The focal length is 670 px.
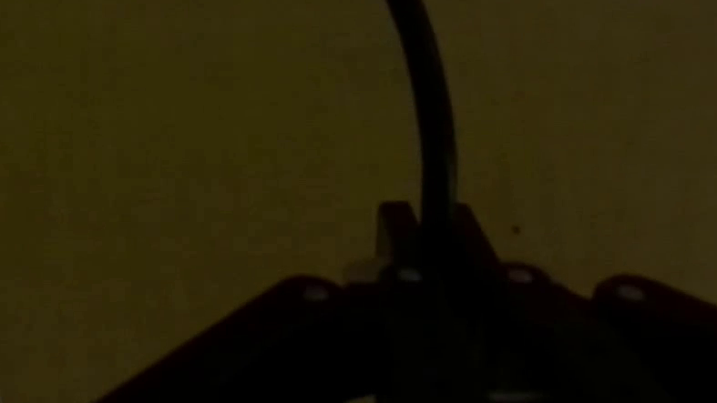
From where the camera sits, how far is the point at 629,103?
23.3 centimetres

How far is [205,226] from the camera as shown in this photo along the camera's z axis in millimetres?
234

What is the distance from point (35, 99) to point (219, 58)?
0.227 feet

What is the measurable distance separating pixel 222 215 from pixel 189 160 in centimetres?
2.3

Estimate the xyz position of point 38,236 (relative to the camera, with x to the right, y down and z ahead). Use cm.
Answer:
(-11.6, 1.3, 23.4)

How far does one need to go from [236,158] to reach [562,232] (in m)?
0.115

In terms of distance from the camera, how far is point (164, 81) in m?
0.235

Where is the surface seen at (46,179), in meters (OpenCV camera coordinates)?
(-0.113, -0.008, 0.235)

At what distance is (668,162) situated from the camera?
233mm

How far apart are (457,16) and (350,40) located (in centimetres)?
3.8

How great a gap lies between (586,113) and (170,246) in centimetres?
15.1

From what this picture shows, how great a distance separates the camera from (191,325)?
23.2 centimetres

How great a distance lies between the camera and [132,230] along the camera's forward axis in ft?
0.767

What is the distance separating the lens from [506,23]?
234mm

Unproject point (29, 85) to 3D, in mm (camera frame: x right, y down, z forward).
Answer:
(-120, -42, 235)

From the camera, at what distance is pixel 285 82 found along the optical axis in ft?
0.767

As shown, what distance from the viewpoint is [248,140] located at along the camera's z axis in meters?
0.234

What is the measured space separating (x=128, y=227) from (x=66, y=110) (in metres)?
0.049
